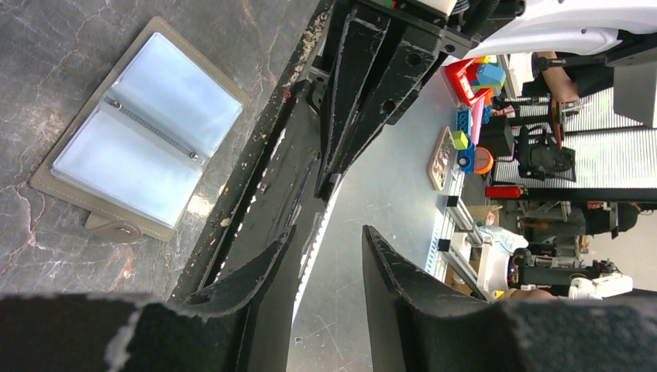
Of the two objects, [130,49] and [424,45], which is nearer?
[424,45]

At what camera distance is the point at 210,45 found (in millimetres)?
323

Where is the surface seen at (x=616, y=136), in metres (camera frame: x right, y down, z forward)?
(2.899, -0.522, 3.412)

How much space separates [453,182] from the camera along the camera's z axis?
0.828 metres

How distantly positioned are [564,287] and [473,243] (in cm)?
24.8

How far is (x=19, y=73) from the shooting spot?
0.217 meters

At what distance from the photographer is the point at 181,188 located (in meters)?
0.291

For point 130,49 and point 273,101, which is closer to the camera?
point 130,49

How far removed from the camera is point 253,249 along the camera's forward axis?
363 millimetres

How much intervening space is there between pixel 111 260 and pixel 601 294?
102.3 cm

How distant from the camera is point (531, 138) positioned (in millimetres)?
3395

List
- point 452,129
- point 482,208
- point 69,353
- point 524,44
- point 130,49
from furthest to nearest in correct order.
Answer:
point 482,208 → point 452,129 → point 524,44 → point 130,49 → point 69,353

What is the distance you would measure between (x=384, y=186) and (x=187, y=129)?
357mm

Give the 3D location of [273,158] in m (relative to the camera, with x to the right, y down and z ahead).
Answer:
(-0.069, -0.033, 0.384)

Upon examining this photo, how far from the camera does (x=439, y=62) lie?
207 millimetres

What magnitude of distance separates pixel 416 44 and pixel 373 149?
1.225ft

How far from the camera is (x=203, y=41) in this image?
0.317 meters

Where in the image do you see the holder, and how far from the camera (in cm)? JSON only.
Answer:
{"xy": [143, 132], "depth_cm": 26.6}
